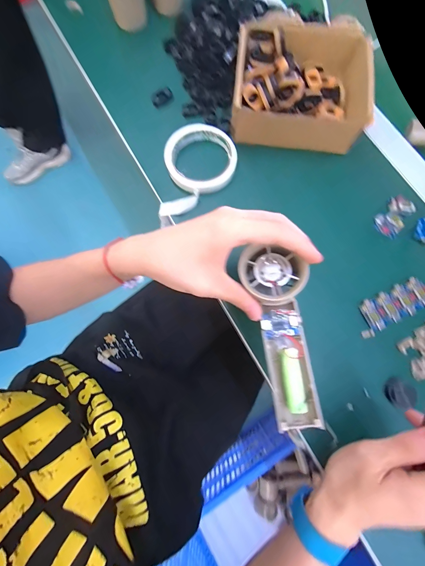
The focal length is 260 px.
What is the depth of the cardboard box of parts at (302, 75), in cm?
34.4
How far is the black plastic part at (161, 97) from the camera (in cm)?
37.1
